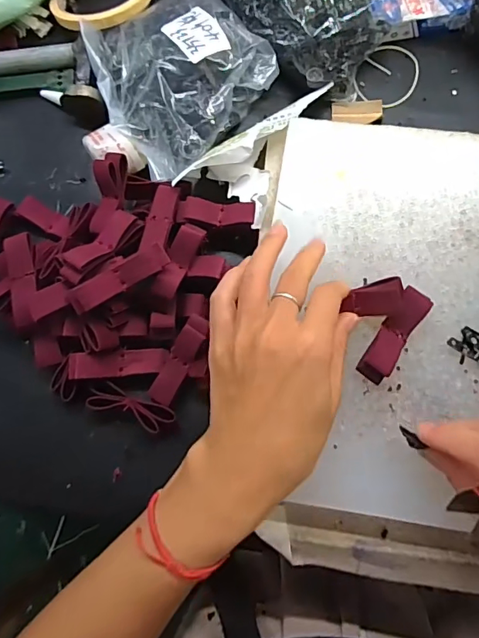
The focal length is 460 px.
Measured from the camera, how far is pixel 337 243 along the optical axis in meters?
0.316

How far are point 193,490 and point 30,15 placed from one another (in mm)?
432

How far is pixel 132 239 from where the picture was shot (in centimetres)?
34.0

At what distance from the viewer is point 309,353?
0.245 m

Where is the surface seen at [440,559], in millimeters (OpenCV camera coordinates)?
(123, 139, 307)

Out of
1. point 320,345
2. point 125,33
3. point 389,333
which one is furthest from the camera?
point 125,33

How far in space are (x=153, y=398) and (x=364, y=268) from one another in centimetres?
17.0

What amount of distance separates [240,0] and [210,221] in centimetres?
20.2

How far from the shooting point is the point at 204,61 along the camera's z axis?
1.128 ft

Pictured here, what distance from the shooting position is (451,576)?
0.307 metres

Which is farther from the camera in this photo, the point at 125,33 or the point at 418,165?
the point at 125,33

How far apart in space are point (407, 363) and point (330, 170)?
14.7 centimetres

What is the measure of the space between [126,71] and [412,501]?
1.248 feet

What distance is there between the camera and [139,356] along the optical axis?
0.352 meters

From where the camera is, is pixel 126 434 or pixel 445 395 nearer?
pixel 445 395

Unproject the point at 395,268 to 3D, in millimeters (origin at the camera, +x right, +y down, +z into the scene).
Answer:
(108, -36, 310)

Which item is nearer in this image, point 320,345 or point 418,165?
point 320,345

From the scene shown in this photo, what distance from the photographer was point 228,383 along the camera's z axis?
260 mm

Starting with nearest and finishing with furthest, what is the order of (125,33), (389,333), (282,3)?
(389,333), (282,3), (125,33)

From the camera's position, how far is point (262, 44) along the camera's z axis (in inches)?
13.81

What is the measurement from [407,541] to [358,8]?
38.5 centimetres

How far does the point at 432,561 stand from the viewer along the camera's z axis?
0.308 m

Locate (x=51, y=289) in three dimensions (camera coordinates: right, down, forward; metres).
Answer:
(-0.124, -0.024, 0.328)
